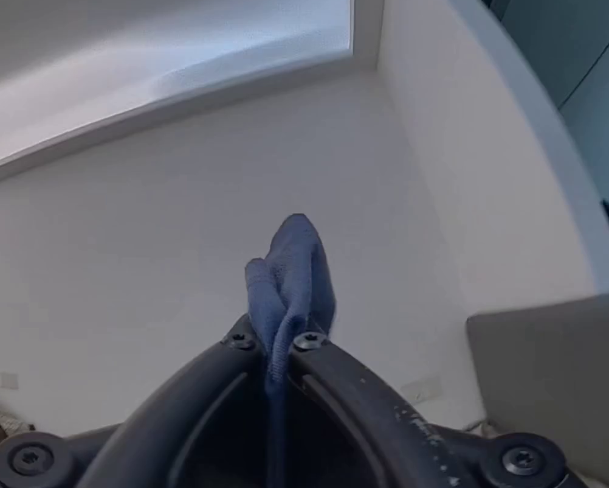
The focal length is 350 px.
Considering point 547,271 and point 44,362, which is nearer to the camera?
point 547,271

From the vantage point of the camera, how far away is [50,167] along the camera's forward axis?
1821 millimetres

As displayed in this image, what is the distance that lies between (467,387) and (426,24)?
1524 millimetres

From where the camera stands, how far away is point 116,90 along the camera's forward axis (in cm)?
179.5

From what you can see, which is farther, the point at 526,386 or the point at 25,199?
the point at 25,199

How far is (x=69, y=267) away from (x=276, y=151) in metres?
1.342

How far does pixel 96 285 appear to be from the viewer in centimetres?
162.3

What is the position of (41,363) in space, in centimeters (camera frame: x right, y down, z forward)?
(-144.2, 76.8, 152.8)

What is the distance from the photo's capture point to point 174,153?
1.776 meters

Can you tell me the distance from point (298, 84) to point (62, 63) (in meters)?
1.425

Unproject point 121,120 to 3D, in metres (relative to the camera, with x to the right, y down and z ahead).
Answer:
(-1.044, -0.666, 1.684)

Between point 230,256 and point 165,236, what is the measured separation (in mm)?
369

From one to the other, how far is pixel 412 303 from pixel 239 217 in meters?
0.906

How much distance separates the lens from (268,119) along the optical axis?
1.782 metres

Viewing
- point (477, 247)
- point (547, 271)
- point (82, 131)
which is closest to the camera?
point (547, 271)

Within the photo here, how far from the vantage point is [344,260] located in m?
1.582

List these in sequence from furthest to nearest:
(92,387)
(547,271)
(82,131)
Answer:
1. (82,131)
2. (92,387)
3. (547,271)

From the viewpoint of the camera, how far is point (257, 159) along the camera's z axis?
68.13 inches

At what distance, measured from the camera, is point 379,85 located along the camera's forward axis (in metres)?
1.789

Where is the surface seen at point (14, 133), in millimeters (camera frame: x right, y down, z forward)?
(-2104, -679, 1815)

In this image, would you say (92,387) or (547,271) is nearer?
(547,271)

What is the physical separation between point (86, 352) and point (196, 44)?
1813 millimetres

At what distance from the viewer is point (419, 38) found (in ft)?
3.751
